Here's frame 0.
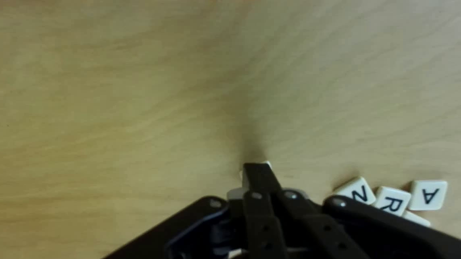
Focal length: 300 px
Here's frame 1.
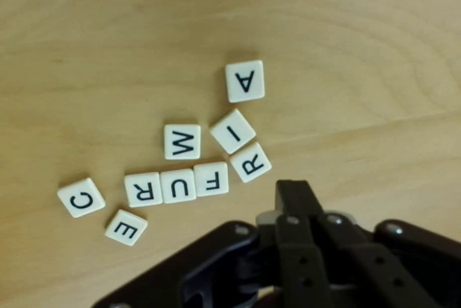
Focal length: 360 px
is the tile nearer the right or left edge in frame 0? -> right
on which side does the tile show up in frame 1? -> left
